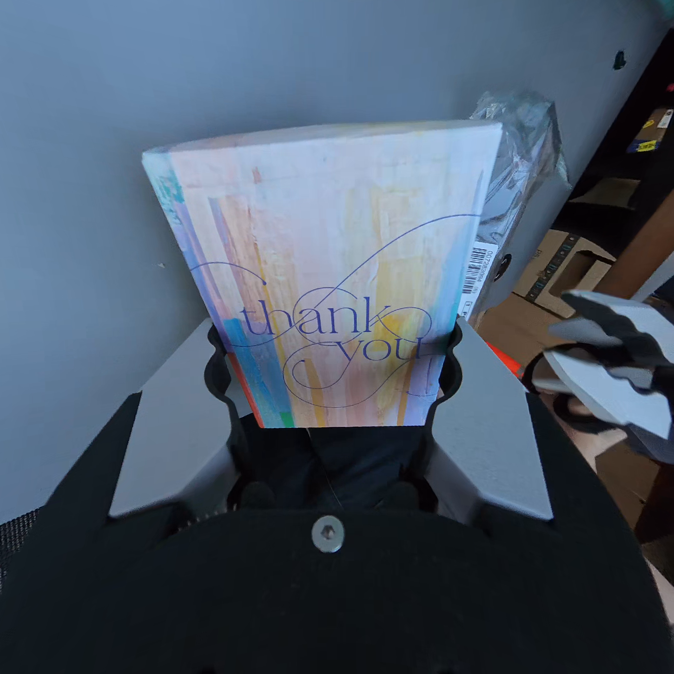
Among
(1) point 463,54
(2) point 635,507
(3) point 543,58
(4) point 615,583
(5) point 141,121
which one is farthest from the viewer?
(2) point 635,507

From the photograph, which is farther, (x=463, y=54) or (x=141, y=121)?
(x=463, y=54)

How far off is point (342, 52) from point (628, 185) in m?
1.033

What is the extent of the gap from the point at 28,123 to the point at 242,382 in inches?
4.11

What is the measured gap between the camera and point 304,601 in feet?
0.140

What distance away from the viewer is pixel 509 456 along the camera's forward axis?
0.219 ft

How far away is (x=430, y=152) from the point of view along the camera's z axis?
0.074m

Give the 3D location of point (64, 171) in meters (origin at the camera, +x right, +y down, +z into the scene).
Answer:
(-0.084, -0.051, 0.088)

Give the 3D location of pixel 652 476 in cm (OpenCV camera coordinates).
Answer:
(359.4, 159.0, 322.2)

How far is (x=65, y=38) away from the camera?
0.074 m

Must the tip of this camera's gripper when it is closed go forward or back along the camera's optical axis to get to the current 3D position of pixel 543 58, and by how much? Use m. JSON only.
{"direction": "forward", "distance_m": 0.021}

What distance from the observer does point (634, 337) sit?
0.616 feet

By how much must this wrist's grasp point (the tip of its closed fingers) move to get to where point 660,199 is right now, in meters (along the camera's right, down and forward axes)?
(0.322, -0.122, 0.128)

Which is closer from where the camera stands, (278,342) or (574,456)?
(574,456)

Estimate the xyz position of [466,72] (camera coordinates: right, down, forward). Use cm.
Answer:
(6.8, -13.9, 14.9)

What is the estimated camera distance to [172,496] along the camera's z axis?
60 millimetres

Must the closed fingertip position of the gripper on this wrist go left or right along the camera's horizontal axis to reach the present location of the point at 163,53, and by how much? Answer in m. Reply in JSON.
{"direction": "left", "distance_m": 0.052}

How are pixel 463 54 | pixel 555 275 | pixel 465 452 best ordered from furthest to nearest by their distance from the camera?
pixel 555 275 > pixel 463 54 > pixel 465 452

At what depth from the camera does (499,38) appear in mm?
148

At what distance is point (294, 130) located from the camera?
0.297ft

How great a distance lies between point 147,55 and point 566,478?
0.518 ft

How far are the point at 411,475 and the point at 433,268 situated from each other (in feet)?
1.410

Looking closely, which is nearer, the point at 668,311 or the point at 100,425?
the point at 100,425

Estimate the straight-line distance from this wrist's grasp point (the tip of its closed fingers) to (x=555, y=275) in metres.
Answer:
2.605

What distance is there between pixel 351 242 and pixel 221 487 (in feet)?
0.255

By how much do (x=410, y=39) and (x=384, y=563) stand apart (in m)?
0.186

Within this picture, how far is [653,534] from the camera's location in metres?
3.512
